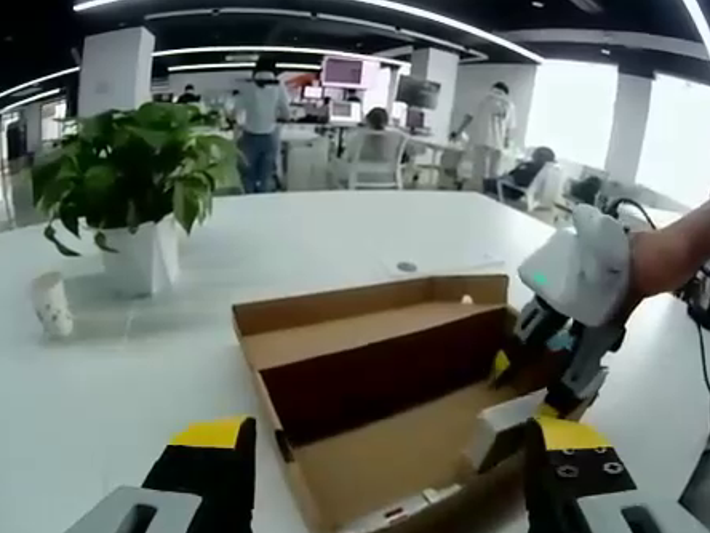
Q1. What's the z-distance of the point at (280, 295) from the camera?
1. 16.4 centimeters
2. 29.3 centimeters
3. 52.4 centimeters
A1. 3.

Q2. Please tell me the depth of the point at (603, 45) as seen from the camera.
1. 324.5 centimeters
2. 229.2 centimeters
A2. 1.

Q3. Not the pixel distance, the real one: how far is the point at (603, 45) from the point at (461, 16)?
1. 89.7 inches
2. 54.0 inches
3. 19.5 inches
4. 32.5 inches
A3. 1.

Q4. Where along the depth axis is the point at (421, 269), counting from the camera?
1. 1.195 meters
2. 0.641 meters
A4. 2.

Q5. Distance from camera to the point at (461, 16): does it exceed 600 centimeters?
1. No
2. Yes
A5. 1.

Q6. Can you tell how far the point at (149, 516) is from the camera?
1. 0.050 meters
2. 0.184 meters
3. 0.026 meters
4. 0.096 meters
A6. 1.

